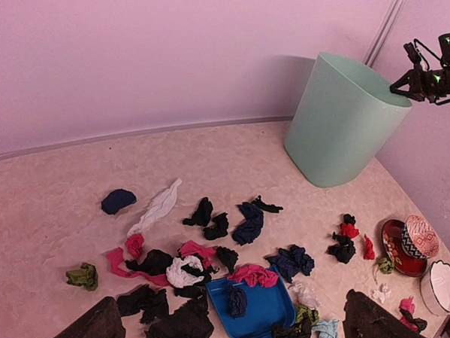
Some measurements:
Figure out whether the blue dustpan seen at 270,305 lies left or right of the hand.
Answer: That's right.
Along the gripper's pointing direction, would the blue dustpan seen at 270,305 lie beyond a 10 inches advance?
Answer: No.
